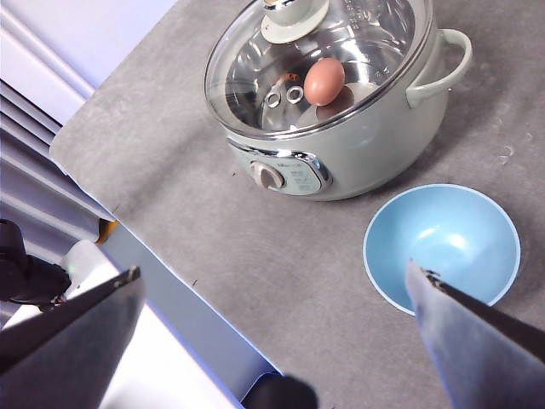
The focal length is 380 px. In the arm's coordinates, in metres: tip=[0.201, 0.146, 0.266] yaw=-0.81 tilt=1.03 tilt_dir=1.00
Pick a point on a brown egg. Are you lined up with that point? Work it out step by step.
Brown egg: pixel (324, 82)
Going straight down, the gripper lands at: (386, 394)
Gap right in the picture: about -0.007 m
Gap up in the picture: about 0.295 m
Picture right, in the arm's axes = (cos(yaw), sin(yaw)) = (cos(-0.81), sin(-0.81)) = (0.689, -0.724)
Picture up, in the arm's axes = (-sin(yaw), cos(yaw)) = (0.724, 0.689)
Move = gap right * picture right + gap up * picture up = -0.007 * (0.689, -0.724) + 0.295 * (0.724, 0.689) = (0.209, 0.208) m
Goal = tip + move = (0.201, 0.146) + (0.209, 0.208) = (0.410, 0.354) m
Distance to move = sqrt(0.209^2 + 0.208^2) = 0.295 m
Lined up (within 0.02 m)? 0.295 >= 0.02, so no
